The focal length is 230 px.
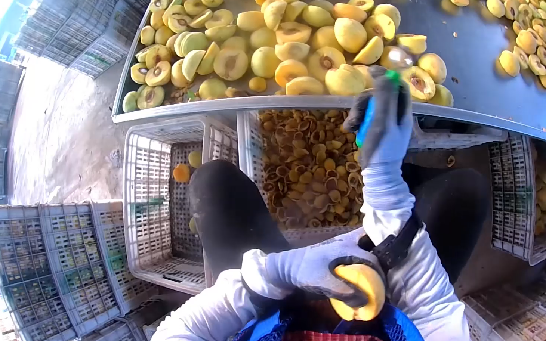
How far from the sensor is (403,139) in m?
0.232

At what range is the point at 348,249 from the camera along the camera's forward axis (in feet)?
0.826

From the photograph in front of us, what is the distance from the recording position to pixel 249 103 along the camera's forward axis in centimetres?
39.2

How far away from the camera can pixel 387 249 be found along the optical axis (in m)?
0.229

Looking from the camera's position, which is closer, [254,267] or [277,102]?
[254,267]

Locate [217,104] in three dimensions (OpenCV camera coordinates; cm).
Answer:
(-10.6, -12.4, 41.6)

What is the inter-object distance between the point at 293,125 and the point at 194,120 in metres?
0.292

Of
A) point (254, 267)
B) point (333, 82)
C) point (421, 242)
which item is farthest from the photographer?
point (333, 82)

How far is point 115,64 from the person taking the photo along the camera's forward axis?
1.157m

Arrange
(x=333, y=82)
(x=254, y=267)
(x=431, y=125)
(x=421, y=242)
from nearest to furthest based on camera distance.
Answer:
(x=421, y=242) → (x=254, y=267) → (x=333, y=82) → (x=431, y=125)

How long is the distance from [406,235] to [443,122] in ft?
1.917

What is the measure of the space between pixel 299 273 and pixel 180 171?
2.579 ft

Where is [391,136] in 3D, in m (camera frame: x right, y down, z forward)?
(0.128, -0.039, 0.226)

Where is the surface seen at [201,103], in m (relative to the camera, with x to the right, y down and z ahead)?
(-0.143, -0.132, 0.426)

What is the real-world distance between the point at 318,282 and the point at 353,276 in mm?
39

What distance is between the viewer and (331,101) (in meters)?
0.356

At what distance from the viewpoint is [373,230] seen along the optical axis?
0.254 meters

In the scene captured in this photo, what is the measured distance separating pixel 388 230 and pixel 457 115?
0.257 meters

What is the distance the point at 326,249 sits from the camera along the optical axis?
0.850 feet

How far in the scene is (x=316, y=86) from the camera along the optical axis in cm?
36.7

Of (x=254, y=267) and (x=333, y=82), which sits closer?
(x=254, y=267)

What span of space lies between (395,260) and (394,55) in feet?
0.766
